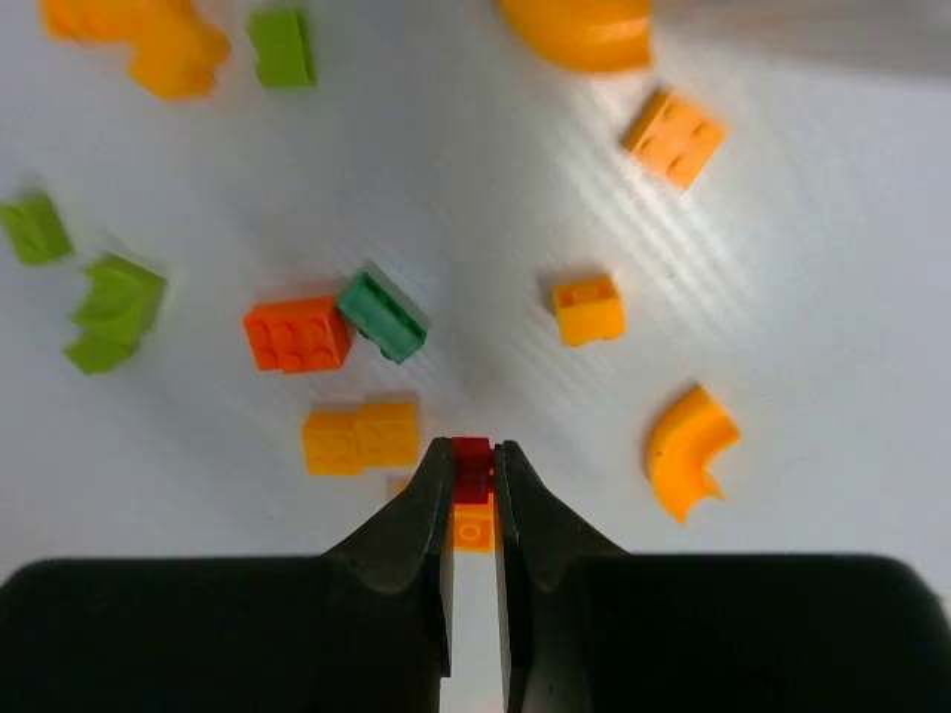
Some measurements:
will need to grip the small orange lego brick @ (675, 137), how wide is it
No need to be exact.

2 cm

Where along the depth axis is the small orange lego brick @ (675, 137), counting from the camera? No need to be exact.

13 cm

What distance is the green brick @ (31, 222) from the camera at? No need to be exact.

14 cm

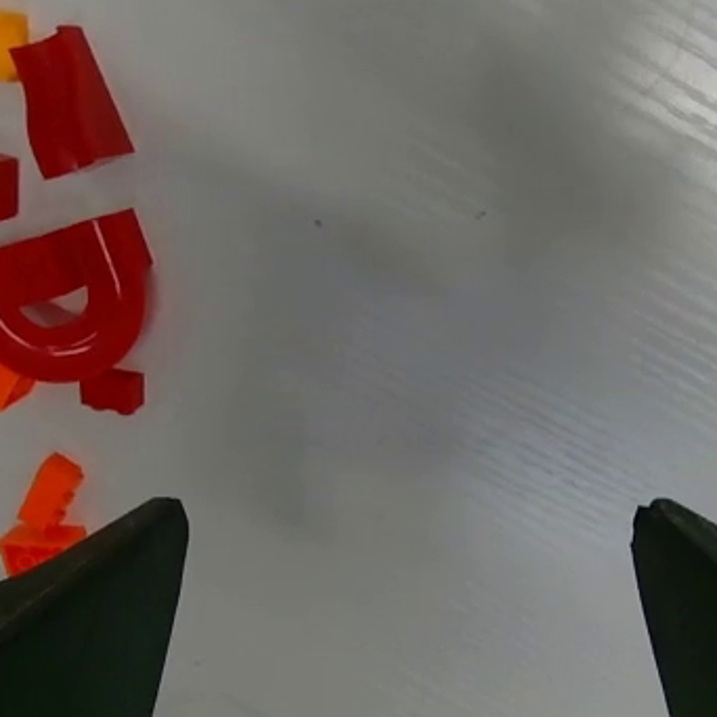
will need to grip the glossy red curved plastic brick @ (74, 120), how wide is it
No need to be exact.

2 cm

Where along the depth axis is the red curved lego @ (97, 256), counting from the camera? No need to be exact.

21 cm

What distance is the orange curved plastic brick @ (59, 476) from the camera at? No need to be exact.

25 cm

